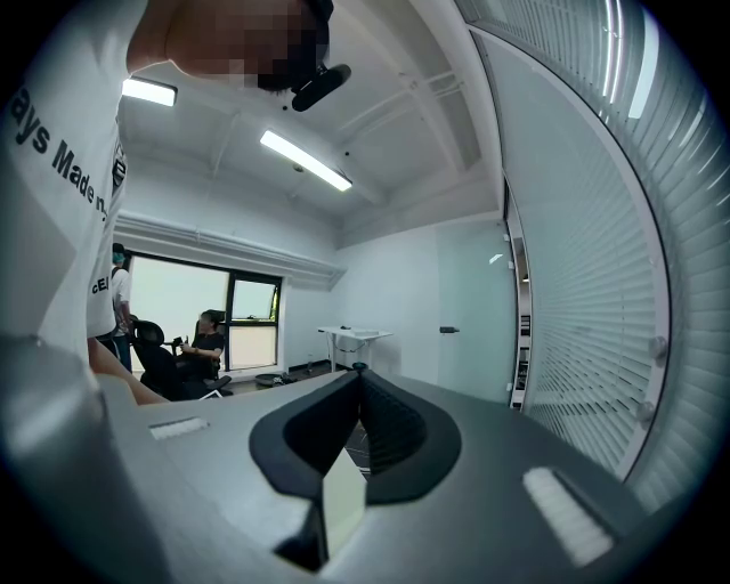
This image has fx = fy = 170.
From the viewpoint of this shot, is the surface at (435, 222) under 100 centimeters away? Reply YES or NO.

NO

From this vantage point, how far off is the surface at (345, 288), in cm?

358.0 centimeters

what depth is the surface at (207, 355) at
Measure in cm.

154.8 centimeters

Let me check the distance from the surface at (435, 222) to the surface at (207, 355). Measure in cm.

361.6 centimeters

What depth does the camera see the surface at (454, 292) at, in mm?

2035 millimeters

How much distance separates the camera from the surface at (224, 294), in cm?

252.0 centimeters

